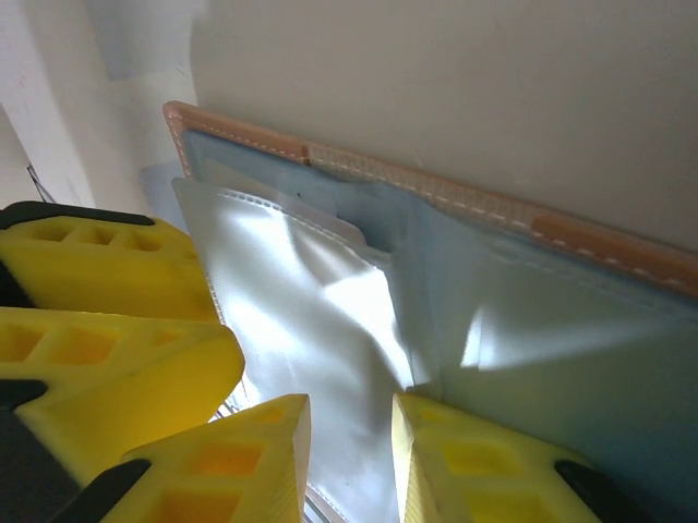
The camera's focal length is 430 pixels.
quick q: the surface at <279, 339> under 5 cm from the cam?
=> No
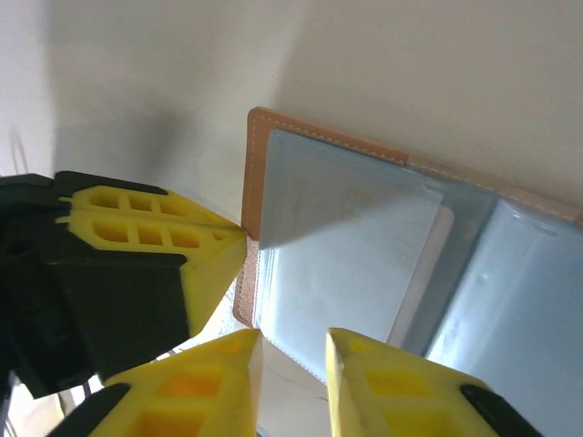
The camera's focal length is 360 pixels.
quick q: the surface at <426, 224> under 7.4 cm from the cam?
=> No
